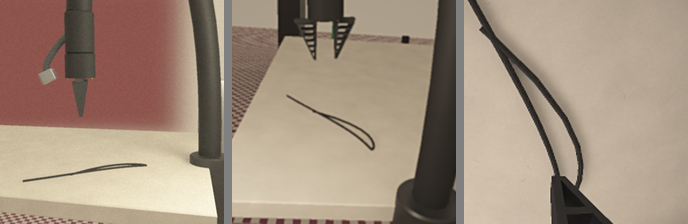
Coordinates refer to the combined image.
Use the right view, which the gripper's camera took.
<question>Figure out the depth difference between the point at [494, 217] and the closer point at [573, 33]
In inches, please. Answer in JSON.</question>
<answer>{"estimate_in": 2.8}</answer>
<question>how much farther is the point at [623, 172] compared to the point at [595, 94]
In inches, please. Answer in JSON.</question>
<answer>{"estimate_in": 1.8}</answer>
<question>What's the distance from my viewpoint to the point at [508, 34] (inches)? Answer in JSON.</question>
<answer>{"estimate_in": 7.0}</answer>
<question>What's the 3D distance the point at [623, 172] to the point at [669, 1] (inches)? Answer in JSON.</question>
<answer>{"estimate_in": 5.9}</answer>
